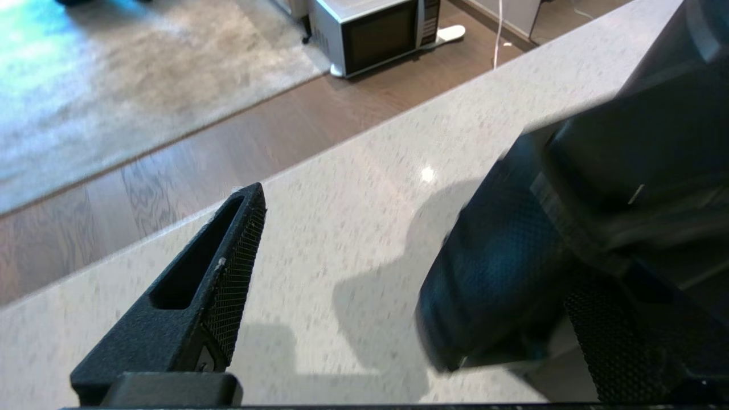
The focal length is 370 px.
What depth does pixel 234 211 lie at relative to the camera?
0.337 feet

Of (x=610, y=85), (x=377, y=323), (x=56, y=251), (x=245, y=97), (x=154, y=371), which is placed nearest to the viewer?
(x=154, y=371)

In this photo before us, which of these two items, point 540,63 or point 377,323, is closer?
point 377,323

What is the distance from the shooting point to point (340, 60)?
1608 millimetres

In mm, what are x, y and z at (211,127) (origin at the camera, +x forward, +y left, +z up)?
(1549, 644, 340)

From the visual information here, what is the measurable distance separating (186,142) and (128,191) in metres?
0.29

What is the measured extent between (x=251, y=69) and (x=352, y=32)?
1.872 feet

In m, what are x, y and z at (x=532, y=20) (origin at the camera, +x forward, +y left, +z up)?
(1.640, -0.758, 0.845)

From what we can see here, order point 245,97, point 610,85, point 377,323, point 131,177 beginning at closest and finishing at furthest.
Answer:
point 377,323, point 610,85, point 131,177, point 245,97

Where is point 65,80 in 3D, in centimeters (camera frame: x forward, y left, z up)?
(174.1, 142.2, 61.0)

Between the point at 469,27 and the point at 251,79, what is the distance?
43.92 inches

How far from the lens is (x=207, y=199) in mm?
1345

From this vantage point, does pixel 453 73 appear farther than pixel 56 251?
Yes

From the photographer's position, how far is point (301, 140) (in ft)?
4.88

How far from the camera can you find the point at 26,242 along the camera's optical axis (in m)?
1.27

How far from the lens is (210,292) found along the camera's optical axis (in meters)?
0.08

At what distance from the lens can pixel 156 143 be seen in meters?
1.50

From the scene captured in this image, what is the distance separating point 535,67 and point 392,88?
1.35 metres

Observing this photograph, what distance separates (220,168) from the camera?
1.43 m

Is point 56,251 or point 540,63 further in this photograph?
point 56,251

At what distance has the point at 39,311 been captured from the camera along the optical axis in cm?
24.1

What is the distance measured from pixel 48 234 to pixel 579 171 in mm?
1680

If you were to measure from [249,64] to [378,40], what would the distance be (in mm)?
654
